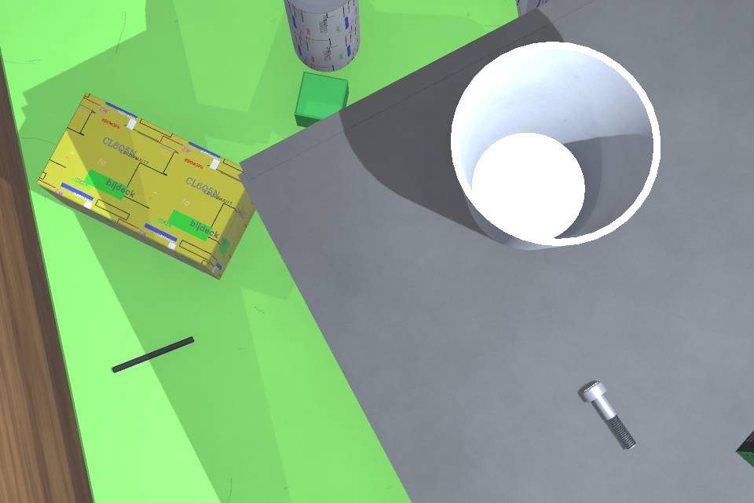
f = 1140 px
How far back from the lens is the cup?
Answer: around 23.1 inches
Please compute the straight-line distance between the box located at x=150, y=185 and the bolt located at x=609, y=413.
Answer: around 15.5 inches
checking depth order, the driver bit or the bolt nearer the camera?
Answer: the bolt
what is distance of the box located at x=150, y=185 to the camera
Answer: around 31.9 inches
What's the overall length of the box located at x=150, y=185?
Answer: around 5.8 inches
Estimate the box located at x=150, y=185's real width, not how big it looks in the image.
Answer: around 3.2 inches
